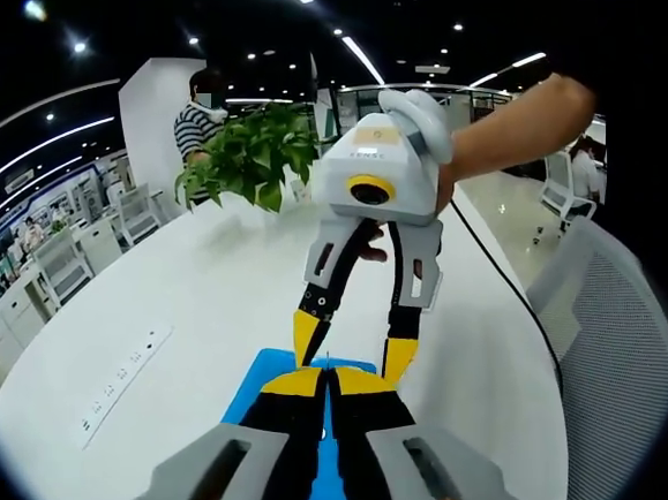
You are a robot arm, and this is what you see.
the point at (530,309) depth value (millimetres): 278
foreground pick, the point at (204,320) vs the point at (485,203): point at (204,320)
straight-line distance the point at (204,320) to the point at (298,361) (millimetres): 261
